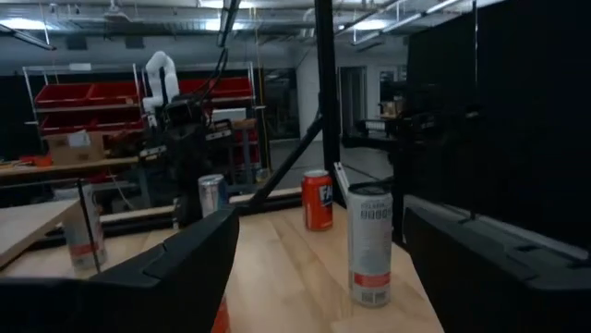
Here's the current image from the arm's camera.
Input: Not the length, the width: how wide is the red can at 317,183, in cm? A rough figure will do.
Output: 6 cm.
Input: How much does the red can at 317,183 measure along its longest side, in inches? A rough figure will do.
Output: 5 in.
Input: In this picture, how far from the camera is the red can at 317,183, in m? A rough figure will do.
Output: 0.62 m.
